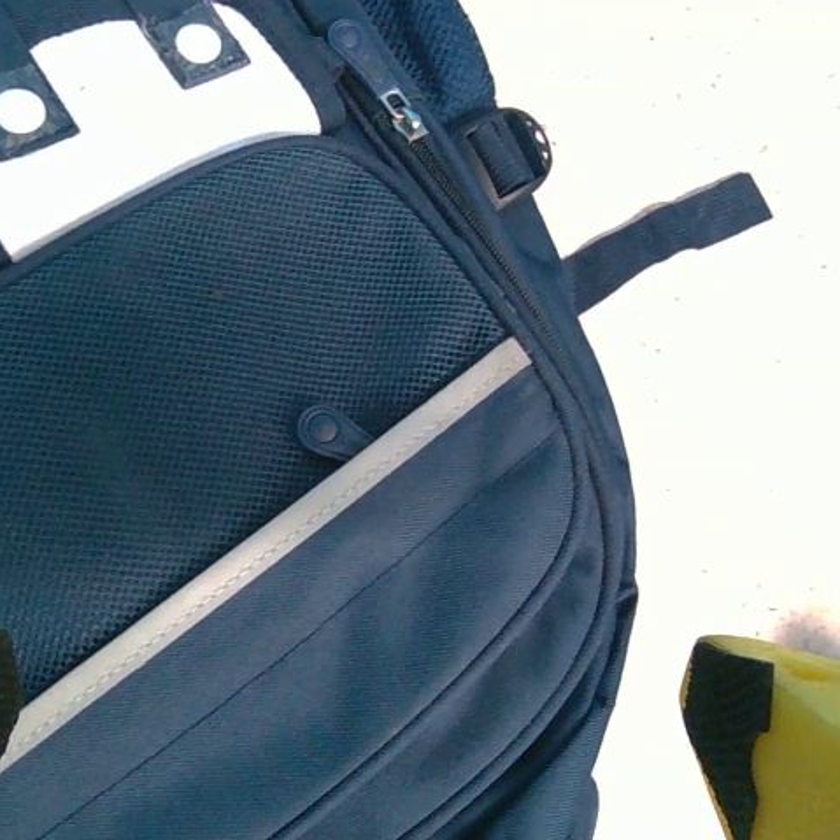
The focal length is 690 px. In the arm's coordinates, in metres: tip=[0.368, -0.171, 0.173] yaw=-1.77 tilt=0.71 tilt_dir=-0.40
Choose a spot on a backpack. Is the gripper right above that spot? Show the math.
Backpack: at (213, 455)
Going straight down, the gripper lands at: (288, 623)
Offset right in the image: about -0.021 m
Offset up in the image: about 0.044 m
Image right, in the arm's axes = (cos(yaw), sin(yaw)) = (cos(-1.77), sin(-1.77)) = (-0.198, -0.980)
Image up, in the arm's axes = (-sin(yaw), cos(yaw)) = (0.980, -0.198)
Move = offset right * image right + offset up * image up = -0.021 * (-0.198, -0.980) + 0.044 * (0.980, -0.198) = (0.047, 0.012) m
Goal = tip + move = (0.368, -0.171) + (0.047, 0.012) = (0.415, -0.159) m
Distance to move = sqrt(0.047^2 + 0.012^2) = 0.049 m
Lined up (within 0.02 m)? 0.049 >= 0.02, so no
